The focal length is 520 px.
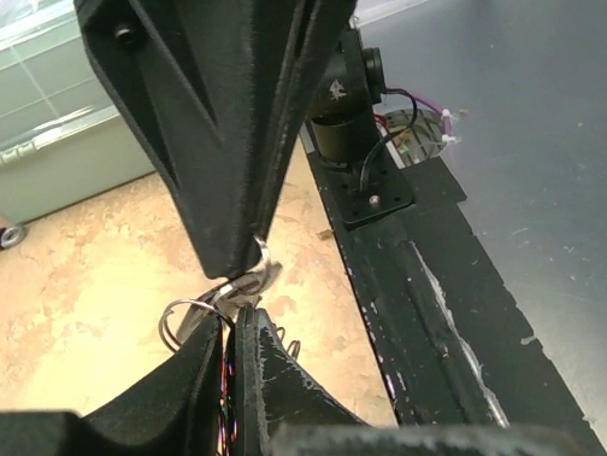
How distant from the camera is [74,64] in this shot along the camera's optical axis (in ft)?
1.684

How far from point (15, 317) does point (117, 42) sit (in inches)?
19.56

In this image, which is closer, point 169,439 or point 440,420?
point 169,439

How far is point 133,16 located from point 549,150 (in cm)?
44.8

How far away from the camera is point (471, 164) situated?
1.658ft

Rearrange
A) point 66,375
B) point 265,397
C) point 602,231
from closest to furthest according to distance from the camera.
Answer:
point 265,397 < point 602,231 < point 66,375

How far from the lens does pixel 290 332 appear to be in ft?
1.447

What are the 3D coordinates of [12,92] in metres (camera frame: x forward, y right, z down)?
(0.515, -0.303, -0.141)

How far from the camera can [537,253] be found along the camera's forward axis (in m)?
0.423

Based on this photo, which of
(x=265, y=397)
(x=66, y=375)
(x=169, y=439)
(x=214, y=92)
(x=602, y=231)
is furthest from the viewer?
(x=66, y=375)

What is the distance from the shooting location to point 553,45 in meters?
0.592

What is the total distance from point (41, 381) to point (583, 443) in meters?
0.443

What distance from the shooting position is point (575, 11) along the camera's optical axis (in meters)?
0.624

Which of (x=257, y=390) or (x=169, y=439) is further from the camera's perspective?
(x=257, y=390)

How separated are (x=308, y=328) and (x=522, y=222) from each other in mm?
200

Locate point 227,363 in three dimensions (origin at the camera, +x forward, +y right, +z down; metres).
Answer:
(0.126, -0.019, 0.033)

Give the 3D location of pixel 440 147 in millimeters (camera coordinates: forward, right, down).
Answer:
(531, 136, -80)

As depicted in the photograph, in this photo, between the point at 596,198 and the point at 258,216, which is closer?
the point at 258,216

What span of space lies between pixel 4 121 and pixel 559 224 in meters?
0.550

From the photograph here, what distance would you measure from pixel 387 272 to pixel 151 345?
0.224m

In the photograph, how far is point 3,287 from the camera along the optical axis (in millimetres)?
573

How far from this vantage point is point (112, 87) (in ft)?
0.447

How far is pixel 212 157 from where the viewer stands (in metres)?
0.131
